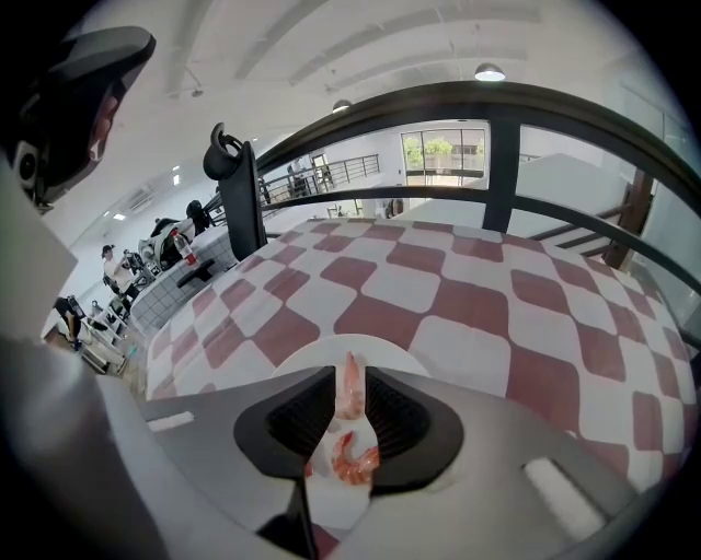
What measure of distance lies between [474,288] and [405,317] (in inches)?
3.71

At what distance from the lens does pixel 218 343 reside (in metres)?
0.195

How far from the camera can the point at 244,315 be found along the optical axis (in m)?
0.230

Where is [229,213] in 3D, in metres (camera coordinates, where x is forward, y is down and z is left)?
(0.629, -0.324, 0.554)

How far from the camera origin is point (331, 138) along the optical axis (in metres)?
0.359

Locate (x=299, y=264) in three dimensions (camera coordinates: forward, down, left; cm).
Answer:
(30.6, -3.8, 9.6)

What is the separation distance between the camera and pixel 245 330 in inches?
8.07

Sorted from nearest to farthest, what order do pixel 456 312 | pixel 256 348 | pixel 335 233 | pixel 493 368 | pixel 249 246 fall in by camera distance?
pixel 493 368 → pixel 456 312 → pixel 256 348 → pixel 335 233 → pixel 249 246

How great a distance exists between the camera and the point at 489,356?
0.113 meters

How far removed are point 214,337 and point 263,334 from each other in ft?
0.327

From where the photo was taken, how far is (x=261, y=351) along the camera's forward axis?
175mm

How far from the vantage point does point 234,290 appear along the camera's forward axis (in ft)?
0.954

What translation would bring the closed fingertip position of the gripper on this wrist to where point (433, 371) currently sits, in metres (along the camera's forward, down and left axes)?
(0.014, 0.020, -0.076)

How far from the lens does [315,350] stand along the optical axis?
0.492ft

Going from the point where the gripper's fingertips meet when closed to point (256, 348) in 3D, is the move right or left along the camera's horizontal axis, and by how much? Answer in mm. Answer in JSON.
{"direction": "left", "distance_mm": 107}

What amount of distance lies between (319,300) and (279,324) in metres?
0.060

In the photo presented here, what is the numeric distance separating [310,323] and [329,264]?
120 mm

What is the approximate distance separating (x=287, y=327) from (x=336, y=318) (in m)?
0.064

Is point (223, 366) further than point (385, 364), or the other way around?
point (223, 366)

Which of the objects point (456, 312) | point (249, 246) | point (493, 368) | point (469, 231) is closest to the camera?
point (493, 368)

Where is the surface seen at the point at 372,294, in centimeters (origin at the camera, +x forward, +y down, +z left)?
(20.3, 1.3, -2.8)

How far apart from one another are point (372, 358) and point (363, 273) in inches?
5.09

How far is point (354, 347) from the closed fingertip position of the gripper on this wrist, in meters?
0.041

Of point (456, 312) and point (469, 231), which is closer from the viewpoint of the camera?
point (456, 312)

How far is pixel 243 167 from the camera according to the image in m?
0.404

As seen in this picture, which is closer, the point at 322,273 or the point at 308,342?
the point at 308,342

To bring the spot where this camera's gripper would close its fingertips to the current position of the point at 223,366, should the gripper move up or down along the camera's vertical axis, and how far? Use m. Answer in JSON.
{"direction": "down", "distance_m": 0.051}
